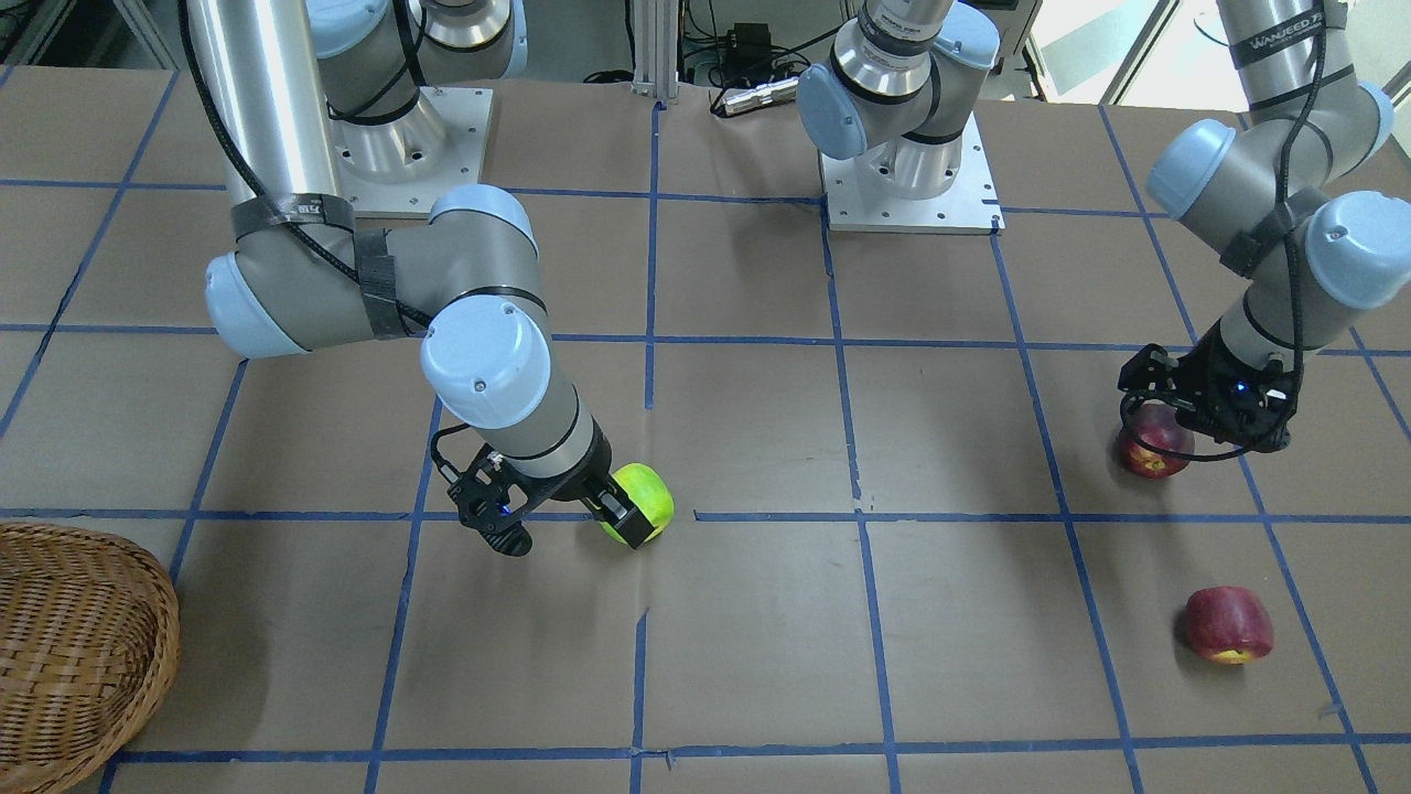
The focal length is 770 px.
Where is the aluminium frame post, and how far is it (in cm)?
(654, 32), 109.9 cm
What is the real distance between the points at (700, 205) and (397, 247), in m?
0.613
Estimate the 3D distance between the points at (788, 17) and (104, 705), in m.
2.357
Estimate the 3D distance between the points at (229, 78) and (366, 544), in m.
0.484
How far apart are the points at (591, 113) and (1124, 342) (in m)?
0.824
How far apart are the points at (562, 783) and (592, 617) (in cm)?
15.6
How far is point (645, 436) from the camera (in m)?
0.903
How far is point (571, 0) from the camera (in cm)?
235.7
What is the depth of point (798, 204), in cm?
109.3
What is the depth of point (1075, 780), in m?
0.743
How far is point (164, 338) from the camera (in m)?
0.940
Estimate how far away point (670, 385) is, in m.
0.941
